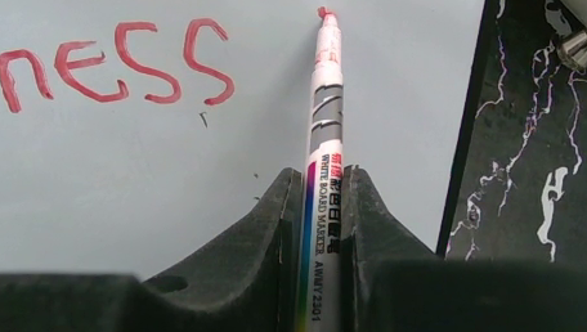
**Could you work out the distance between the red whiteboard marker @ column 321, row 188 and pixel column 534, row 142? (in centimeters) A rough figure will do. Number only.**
26

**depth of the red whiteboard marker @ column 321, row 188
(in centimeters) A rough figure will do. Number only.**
14

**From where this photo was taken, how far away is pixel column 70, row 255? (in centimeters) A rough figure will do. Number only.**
25

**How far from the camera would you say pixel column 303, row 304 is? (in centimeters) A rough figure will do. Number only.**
12

